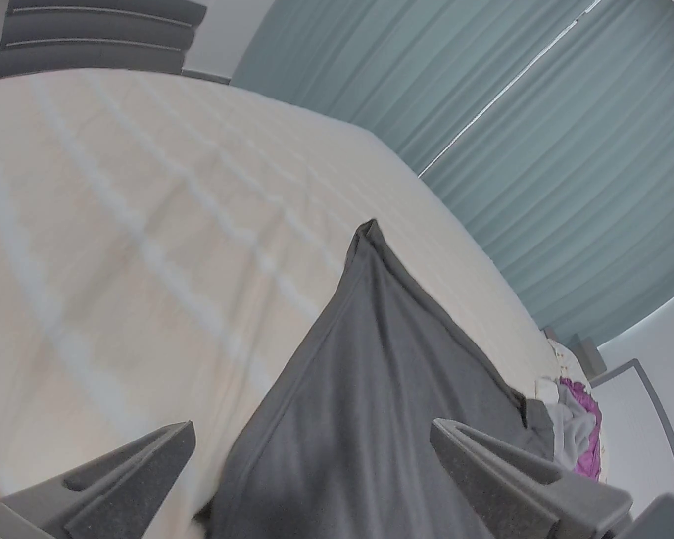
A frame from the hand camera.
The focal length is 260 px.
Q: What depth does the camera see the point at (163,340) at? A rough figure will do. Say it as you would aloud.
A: Twelve centimetres.
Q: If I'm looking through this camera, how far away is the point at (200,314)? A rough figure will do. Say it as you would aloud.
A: Fifteen centimetres.
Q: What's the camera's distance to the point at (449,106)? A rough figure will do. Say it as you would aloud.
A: One hundred thirty centimetres.
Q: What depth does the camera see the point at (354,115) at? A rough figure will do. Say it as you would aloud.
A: One hundred fifty-three centimetres.
